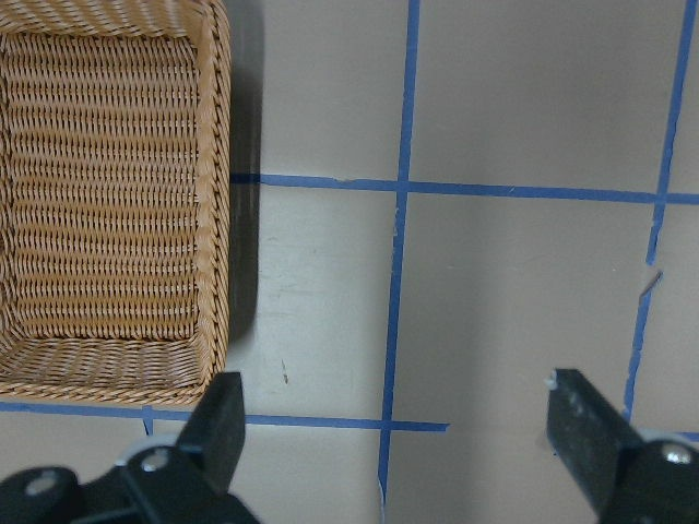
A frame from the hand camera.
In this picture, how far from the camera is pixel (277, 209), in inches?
18.6in from the camera.
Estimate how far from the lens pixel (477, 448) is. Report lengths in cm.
Roughly 51.7cm from the viewpoint.
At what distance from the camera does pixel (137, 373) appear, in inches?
Its depth is about 18.4in.
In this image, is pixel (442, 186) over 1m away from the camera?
nope
